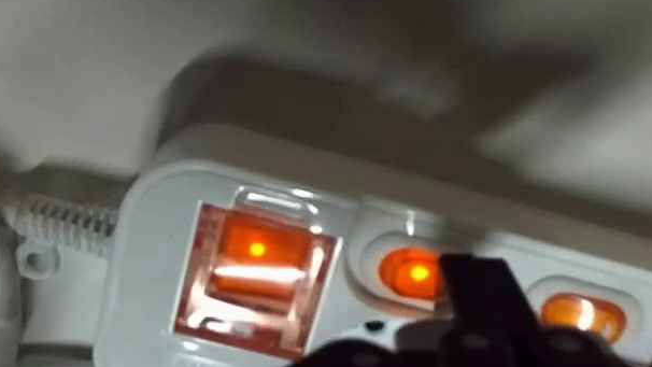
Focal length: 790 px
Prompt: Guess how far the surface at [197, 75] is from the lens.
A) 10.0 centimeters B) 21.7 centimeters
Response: B)

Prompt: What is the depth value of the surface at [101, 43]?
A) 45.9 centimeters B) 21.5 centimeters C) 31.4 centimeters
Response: B)

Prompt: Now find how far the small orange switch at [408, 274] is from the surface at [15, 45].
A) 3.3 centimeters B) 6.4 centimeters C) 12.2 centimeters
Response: C)

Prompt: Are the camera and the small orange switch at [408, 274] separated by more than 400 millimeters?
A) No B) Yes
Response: A)

